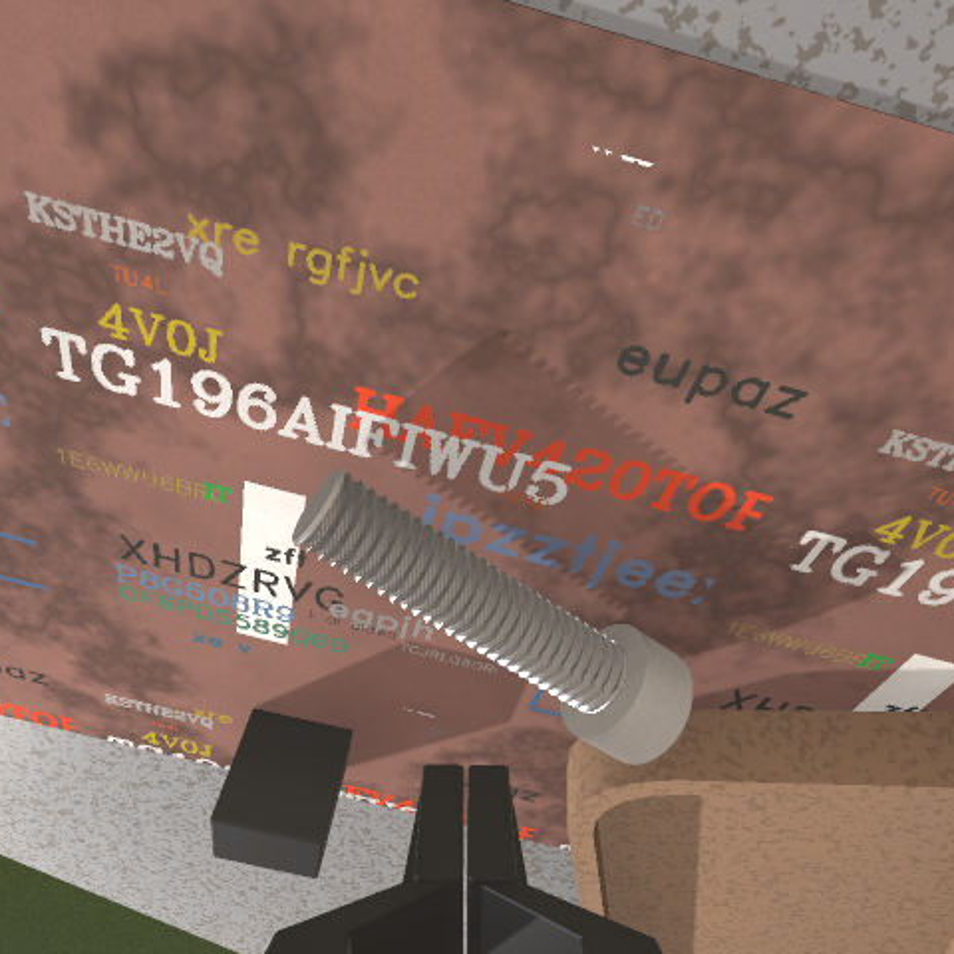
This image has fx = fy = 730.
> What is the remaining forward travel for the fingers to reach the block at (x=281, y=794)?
around 6.9 centimetres
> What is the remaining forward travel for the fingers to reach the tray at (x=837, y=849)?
around 8.5 centimetres
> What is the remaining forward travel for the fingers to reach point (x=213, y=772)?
around 11.5 centimetres
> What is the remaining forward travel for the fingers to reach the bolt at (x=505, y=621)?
around 4.1 centimetres
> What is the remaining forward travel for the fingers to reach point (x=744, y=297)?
around 3.4 centimetres
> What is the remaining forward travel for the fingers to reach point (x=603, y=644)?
around 4.8 centimetres
